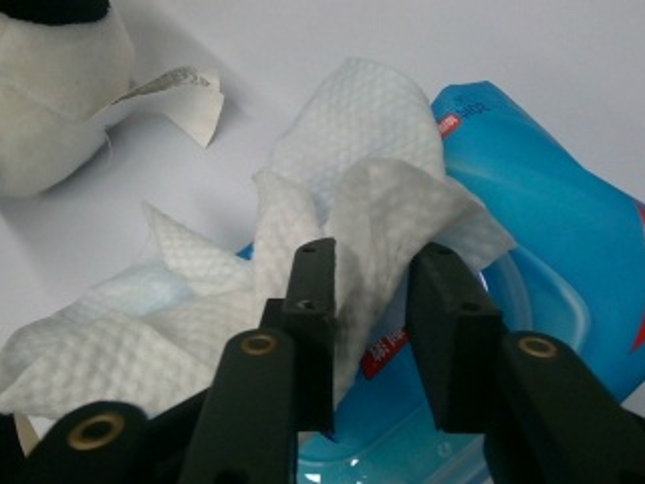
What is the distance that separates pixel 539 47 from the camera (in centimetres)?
23.4

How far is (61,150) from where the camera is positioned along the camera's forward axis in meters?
0.232

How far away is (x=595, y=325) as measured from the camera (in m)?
0.119

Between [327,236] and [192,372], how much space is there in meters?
0.045

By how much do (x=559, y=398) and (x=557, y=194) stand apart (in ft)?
0.303

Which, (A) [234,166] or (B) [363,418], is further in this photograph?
(A) [234,166]

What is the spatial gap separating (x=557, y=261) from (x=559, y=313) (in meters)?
0.015

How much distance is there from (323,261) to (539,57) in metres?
0.211

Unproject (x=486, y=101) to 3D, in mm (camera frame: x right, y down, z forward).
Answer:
(58, -50, 154)

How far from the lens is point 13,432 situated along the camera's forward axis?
0.338 meters

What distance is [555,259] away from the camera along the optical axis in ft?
0.416

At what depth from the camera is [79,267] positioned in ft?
0.792

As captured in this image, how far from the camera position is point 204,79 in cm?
25.4

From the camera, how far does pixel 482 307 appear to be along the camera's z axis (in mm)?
73

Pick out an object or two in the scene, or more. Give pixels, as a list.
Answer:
- crumpled wipe [355,152]

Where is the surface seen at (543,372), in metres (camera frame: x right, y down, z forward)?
(0.031, 0.018, 0.061)

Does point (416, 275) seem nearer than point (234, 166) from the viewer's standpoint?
Yes

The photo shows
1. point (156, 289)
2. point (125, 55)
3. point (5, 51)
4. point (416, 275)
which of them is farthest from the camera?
point (125, 55)
